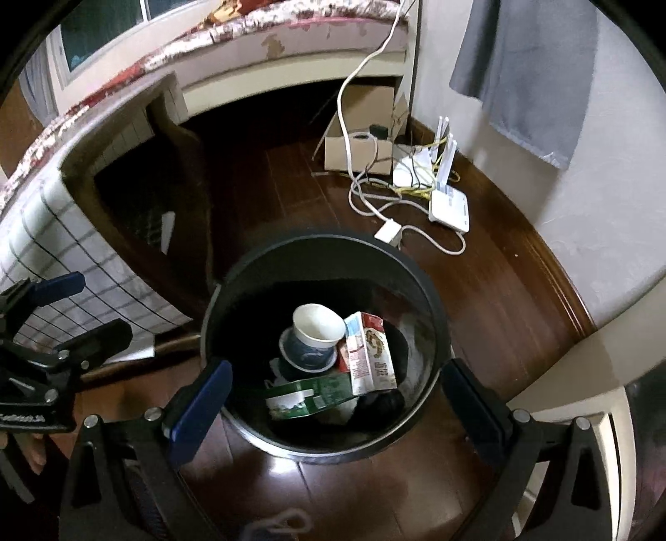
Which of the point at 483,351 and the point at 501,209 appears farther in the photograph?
the point at 501,209

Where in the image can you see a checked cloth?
[63,258]

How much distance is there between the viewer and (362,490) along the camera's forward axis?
331mm

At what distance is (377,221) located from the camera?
61.4 centimetres

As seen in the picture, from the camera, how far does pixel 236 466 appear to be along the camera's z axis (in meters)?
0.353

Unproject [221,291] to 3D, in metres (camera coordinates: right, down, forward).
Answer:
(-0.120, 0.005, 0.250)

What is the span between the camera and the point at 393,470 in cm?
34.6

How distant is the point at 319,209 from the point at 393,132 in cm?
32.0

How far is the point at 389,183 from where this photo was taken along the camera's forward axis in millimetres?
675

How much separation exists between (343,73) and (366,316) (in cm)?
74.2

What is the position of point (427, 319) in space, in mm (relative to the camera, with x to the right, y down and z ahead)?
(94, 33, 248)

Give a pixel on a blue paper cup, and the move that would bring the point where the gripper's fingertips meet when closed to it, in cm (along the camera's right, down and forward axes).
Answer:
(316,331), offset (-2.7, 2.3, 20.6)

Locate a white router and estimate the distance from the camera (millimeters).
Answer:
[449, 204], 580 millimeters

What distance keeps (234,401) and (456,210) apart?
622 mm

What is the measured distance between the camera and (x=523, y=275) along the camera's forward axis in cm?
51.3

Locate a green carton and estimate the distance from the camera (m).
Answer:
(308, 395), 0.240 m

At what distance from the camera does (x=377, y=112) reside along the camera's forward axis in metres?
0.740

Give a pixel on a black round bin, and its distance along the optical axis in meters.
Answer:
[433, 291], 0.241 meters

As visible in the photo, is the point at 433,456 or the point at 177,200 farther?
the point at 177,200

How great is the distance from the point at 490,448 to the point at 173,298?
0.360 m

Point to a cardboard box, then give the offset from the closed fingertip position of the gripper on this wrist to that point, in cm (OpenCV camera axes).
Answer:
(362, 145), offset (7.4, -42.9, 50.3)

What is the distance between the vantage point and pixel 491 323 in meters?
0.464
